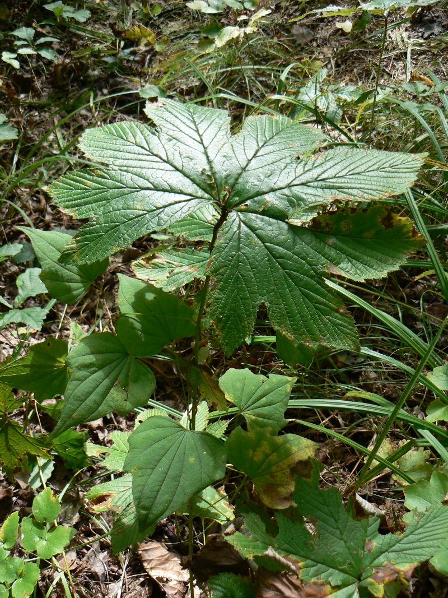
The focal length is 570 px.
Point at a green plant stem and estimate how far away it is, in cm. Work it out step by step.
Position in the image: (194, 380)
Endpoints: (191, 595), (224, 209)
Apparent span = sqrt((224 - 191)^2 + (595 - 209)^2) = 387 px
Physical span: about 32.1 cm
Distance from the camera = focal length * physical span / apparent span = 570 * 32.1 / 387 = 47.3 cm
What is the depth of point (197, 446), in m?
0.450
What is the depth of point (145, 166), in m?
0.452
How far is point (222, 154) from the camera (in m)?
0.456
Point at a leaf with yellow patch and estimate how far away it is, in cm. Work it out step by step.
Position in the image: (270, 462)
Endpoints: (232, 432), (294, 480)
Apparent span = sqrt((294 - 232)^2 + (480 - 432)^2) = 78 px
Physical span: about 7.1 cm
Distance from the camera = focal length * physical span / apparent span = 570 * 7.1 / 78 = 51.9 cm
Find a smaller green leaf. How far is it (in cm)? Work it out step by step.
Position in the image: (171, 466)
Endpoints: (135, 505), (202, 432)
Apparent span = sqrt((202 - 135)^2 + (505 - 432)^2) = 99 px
Physical span: about 7.5 cm
Distance from the camera = focal length * physical span / apparent span = 570 * 7.5 / 99 = 43.2 cm
